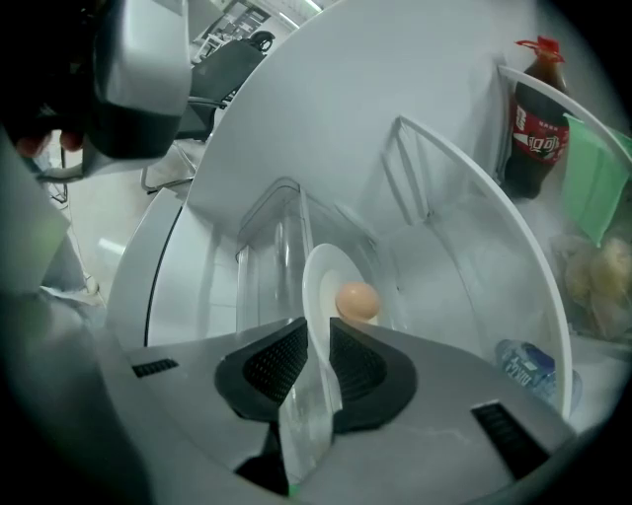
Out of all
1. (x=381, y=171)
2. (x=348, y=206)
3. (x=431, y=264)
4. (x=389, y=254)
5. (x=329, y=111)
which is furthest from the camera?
(x=389, y=254)

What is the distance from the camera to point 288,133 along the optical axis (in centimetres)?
14.8

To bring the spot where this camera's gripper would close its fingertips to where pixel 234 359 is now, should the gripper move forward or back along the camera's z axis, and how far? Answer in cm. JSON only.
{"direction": "back", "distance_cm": 5.5}

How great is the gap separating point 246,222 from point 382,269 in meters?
0.338

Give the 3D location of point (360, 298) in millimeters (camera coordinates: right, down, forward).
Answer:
(42, 47, 138)

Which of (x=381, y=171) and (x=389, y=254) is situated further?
(x=389, y=254)

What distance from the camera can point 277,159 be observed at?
6.86 inches

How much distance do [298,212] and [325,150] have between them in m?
0.090

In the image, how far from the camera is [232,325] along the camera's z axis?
19.2cm

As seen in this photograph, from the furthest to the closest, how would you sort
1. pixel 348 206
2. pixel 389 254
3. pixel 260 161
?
1. pixel 389 254
2. pixel 348 206
3. pixel 260 161

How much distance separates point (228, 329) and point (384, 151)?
342 millimetres

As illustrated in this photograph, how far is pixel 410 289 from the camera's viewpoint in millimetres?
319

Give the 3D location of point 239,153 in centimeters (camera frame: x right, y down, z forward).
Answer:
(-9.7, -12.0, 15.5)

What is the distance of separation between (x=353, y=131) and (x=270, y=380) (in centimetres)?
24.5

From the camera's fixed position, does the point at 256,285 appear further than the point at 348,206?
No

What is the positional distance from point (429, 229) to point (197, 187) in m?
0.482

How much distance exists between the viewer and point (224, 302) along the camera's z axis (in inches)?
7.84

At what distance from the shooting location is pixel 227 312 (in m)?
0.196

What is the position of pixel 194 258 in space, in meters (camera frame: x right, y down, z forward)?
(-0.185, 0.014, 0.188)

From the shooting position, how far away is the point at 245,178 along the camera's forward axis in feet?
0.612

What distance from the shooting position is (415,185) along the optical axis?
234mm

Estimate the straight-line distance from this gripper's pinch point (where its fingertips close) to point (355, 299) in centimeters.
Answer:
5.4

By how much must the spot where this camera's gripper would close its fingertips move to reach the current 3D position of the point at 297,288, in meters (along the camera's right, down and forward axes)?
(-0.012, -0.016, 0.034)

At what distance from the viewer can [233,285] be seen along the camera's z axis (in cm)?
22.1

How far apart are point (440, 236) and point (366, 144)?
28.8 cm

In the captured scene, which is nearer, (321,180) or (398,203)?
(321,180)

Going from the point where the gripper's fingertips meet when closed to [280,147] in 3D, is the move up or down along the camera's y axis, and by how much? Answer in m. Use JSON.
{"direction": "up", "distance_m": 0.179}
